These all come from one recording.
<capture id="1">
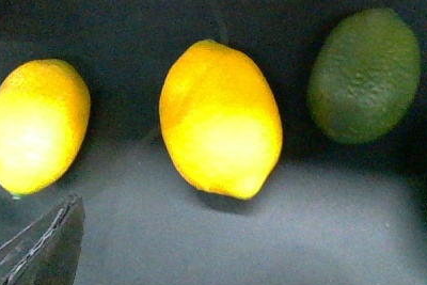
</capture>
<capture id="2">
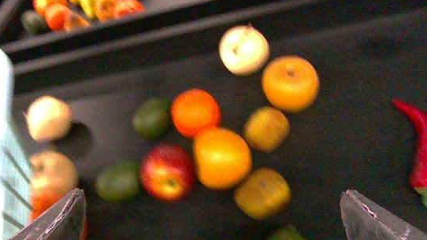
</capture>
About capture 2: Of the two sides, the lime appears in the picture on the left.
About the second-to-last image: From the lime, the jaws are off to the left as seen in the photo.
